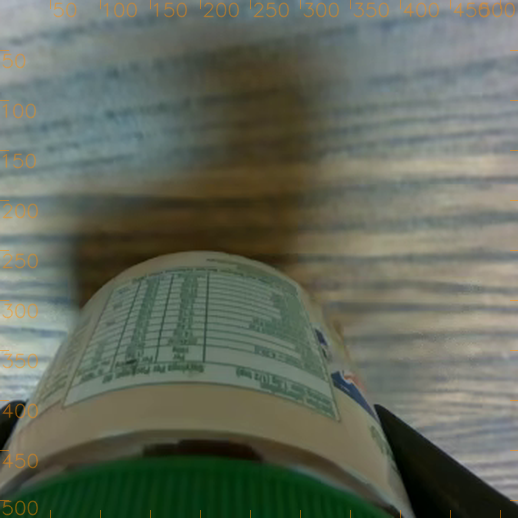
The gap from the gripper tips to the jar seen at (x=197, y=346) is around 3.0 cm.
